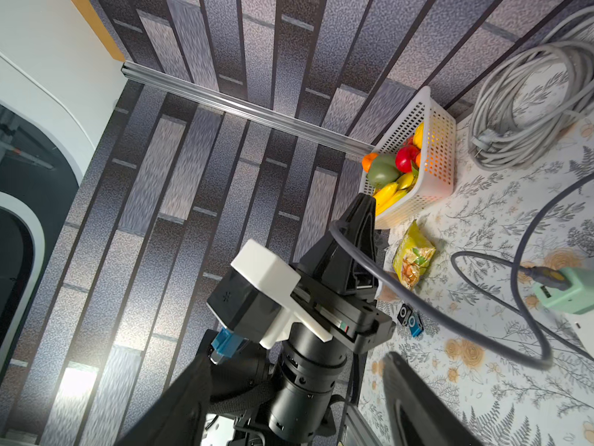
Prompt: Compute the depth of the spot at pixel (x=446, y=182) in camera coordinates. Give it in inches. Tell me briefly.
Response: It's 20.9 inches away.

Prompt: Which is closest to the camera between the spot at pixel (x=130, y=206) and the spot at pixel (x=322, y=357)? Tell me briefly.
Response: Closer: the spot at pixel (x=322, y=357)

Prompt: Could you estimate how far the spot at pixel (x=551, y=425) is from the camera? Give it in inches. Tell me briefly.
Response: It's roughly 11.2 inches from the lens.

Prompt: Report the depth value at the spot at pixel (x=454, y=26). Give it in inches. Tell me briefly.
Response: Depth: 18.1 inches.

Prompt: Depth-wise, the spot at pixel (x=258, y=336) or the spot at pixel (x=580, y=380): which comes first? Tell me briefly.
Response: The spot at pixel (x=258, y=336) sits closer.

Prompt: Estimate how far the spot at pixel (x=551, y=425) lies from the spot at pixel (x=258, y=336) in the physical scene. Give it in inches. Tell me briefly.
Response: 14.5 inches

